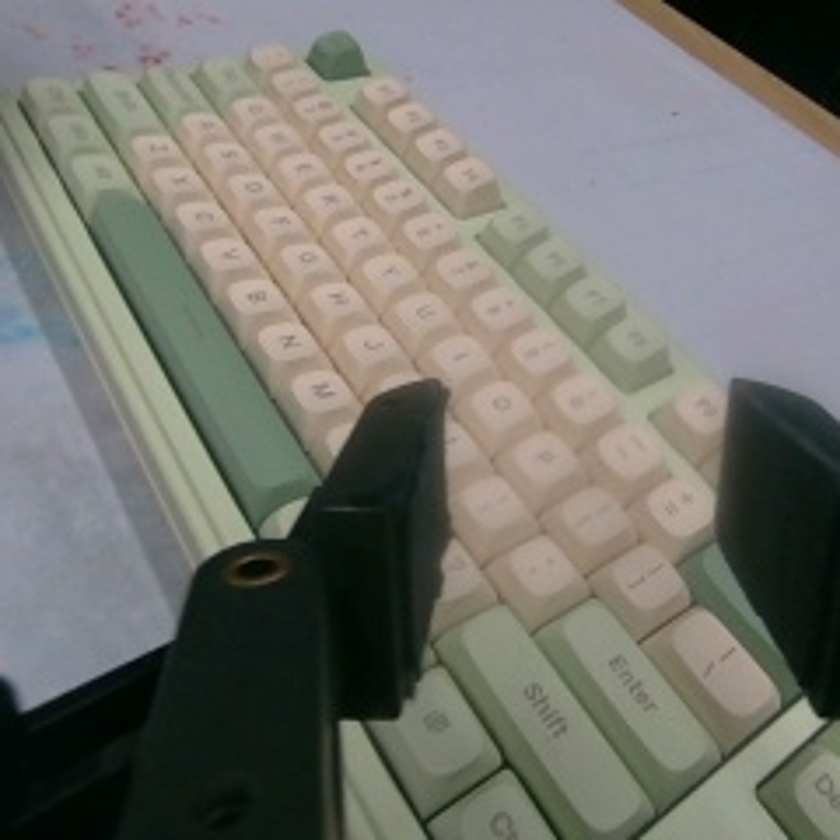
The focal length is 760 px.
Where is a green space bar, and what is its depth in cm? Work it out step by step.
Location: (253, 446)
Edges: (166, 371), (230, 335)
Size in pixels = sqrt((230 - 166)^2 + (371 - 335)^2) = 73 px
True size: about 1.8 cm
Depth = focal length * true size / size in pixels = 760 * 1.8 / 73 = 18.7 cm
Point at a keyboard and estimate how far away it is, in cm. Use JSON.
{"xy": [299, 253], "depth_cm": 21.7}
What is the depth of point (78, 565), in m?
0.17
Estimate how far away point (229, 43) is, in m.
0.35
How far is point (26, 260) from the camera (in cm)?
23.3
